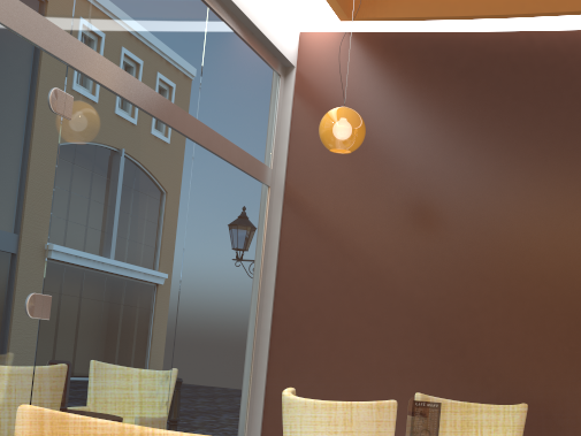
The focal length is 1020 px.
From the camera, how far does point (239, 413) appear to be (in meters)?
7.73

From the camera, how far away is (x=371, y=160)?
8.06m

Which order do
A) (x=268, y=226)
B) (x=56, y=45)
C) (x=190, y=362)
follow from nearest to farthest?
(x=56, y=45), (x=190, y=362), (x=268, y=226)

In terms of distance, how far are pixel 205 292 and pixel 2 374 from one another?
7.92ft

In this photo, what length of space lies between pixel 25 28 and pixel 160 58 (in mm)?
1455

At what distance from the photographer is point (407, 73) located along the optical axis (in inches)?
318

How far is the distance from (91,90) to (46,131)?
1.61 feet

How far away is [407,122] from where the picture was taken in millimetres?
8016

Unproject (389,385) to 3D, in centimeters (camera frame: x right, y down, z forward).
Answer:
(76, 129, 772)

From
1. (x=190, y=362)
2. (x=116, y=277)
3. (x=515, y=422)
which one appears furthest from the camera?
(x=190, y=362)

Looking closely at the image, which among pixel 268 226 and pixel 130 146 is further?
pixel 268 226

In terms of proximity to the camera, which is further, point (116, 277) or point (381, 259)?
point (381, 259)

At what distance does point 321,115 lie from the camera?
8.24 metres

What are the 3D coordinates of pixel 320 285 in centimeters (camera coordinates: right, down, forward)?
(24, 54, 802)

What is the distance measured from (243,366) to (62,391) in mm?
2698

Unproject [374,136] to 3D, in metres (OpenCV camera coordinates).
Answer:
(0.66, -0.64, 8.08)

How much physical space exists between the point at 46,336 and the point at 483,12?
4366 mm

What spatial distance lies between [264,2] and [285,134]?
115cm

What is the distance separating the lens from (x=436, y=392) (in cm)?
760

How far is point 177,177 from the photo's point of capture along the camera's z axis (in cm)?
644

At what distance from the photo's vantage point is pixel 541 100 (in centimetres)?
770

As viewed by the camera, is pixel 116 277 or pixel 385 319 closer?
pixel 116 277

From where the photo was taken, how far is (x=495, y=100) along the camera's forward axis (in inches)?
308
